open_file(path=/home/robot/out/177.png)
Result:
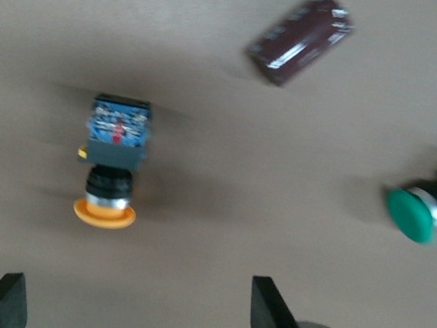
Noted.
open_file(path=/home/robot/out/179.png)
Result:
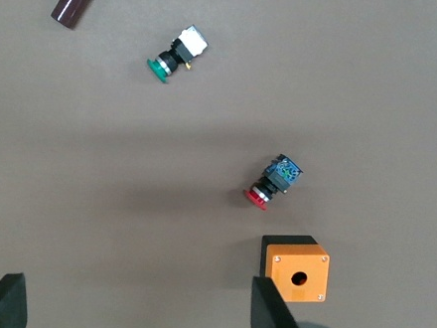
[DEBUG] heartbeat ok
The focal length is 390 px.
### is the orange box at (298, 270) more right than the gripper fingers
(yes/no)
yes

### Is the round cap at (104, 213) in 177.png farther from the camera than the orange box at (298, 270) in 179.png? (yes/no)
no

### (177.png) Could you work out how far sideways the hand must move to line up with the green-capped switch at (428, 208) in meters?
0.178 m right

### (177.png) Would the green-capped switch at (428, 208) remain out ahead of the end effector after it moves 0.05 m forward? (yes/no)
yes

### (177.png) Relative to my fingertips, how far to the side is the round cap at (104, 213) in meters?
0.027 m left

